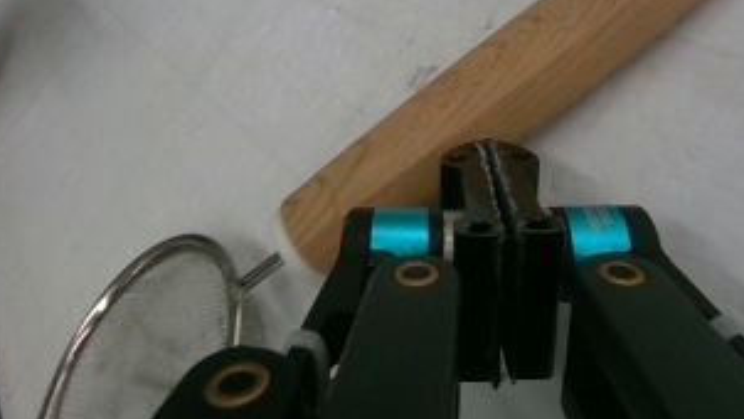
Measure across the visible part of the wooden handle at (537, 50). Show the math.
Physical size ≈ 2.0 cm
Edges: (515, 20), (574, 99)
Apparent size = √((574 − 515)² + (99 − 20)²) = 99 px
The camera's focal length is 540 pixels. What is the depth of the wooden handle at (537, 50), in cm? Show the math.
Distance from the camera = focal length × physical size / apparent size = 540 × 2.0 / 99 = 10.9 cm
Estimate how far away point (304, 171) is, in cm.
14.6
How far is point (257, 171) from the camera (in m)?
0.16
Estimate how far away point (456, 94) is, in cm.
10.2
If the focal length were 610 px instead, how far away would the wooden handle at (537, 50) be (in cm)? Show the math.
Distance from the camera = focal length × physical size / apparent size = 610 × 2.0 / 99 = 12.3 cm
